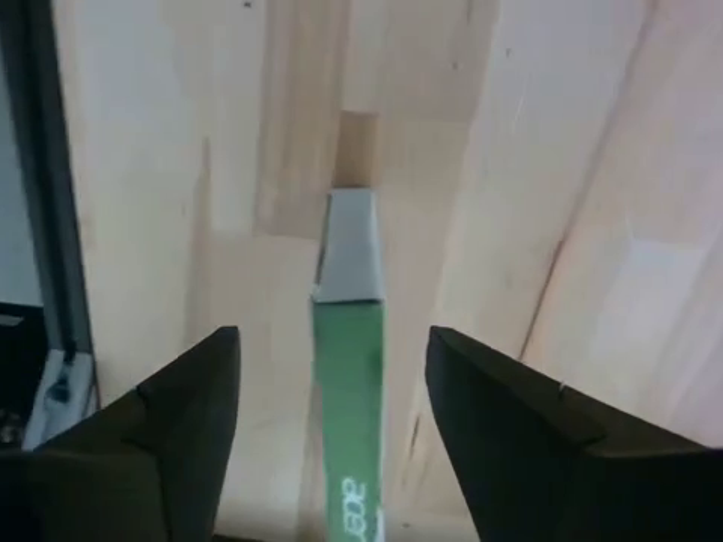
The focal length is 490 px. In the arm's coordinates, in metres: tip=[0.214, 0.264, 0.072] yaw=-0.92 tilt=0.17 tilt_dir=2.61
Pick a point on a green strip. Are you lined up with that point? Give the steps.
Green strip: at (347, 378)
Spot straight below the gripper: (339, 350)
Error right in the image ≈ 0.002 m
Error up in the image ≈ -0.007 m
Image right, in the arm's axes = (cos(yaw), sin(yaw)) = (cos(-0.92), sin(-0.92)) = (0.606, -0.796)
Image up, in the arm's axes = (-sin(yaw), cos(yaw)) = (0.796, 0.606)
Move = error right × image right + error up × image up = 0.002 × (0.606, -0.796) + (-0.007) × (0.796, 0.606) = (-0.004, -0.006) m
New position = tip + move = (0.214, 0.264) + (-0.004, -0.006) = (0.210, 0.258) m
Length of the move = √((-0.004)² + (-0.006)²) = 0.007 m
Lined up (within 0.02 m)? 0.007 < 0.02, so yes
